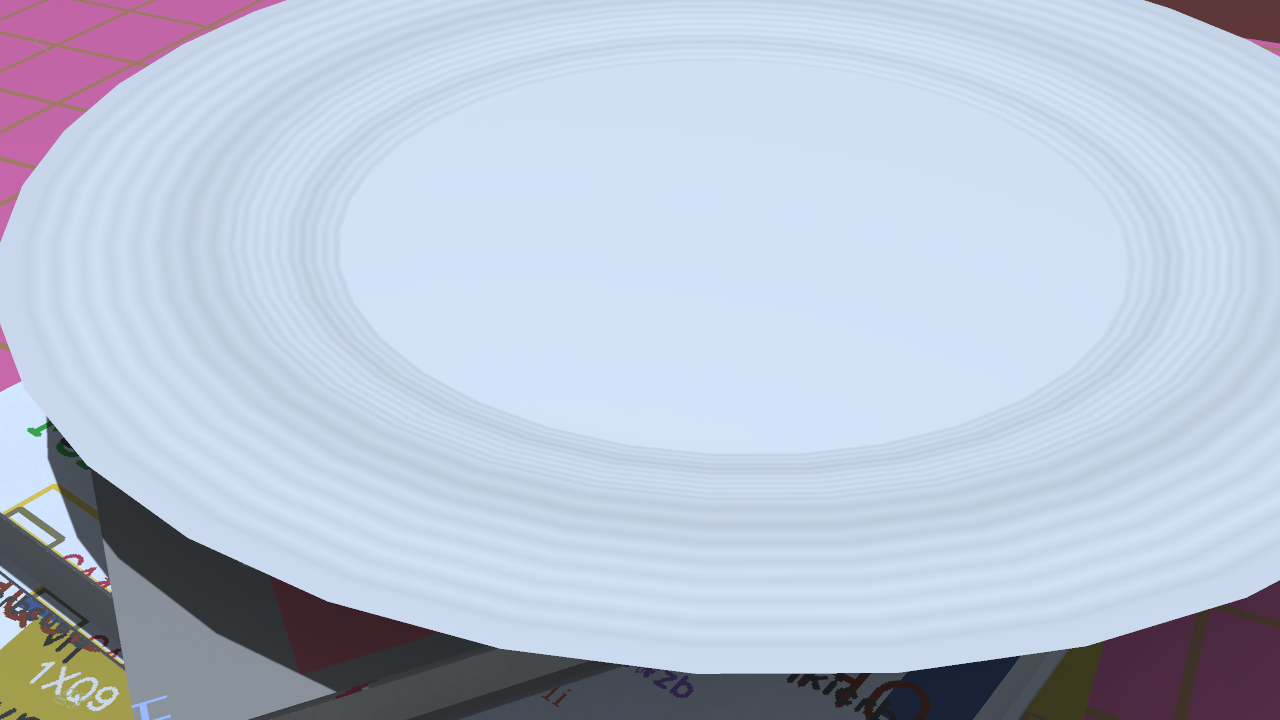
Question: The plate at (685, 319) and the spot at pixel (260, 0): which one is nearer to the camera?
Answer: The plate at (685, 319) is nearer the lens.

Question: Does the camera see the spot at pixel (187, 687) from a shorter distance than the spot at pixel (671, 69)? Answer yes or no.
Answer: Yes.

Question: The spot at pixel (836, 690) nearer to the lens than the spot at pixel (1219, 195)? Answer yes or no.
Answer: Yes.

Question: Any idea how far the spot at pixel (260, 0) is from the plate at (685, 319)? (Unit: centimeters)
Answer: The distance is about 29.8 cm.

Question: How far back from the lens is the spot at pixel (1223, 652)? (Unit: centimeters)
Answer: I'd estimate 21.6 cm.

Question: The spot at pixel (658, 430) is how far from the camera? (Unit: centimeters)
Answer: Around 18.0 cm.

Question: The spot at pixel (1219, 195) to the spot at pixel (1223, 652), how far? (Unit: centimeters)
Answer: Somewhere around 7.1 cm.

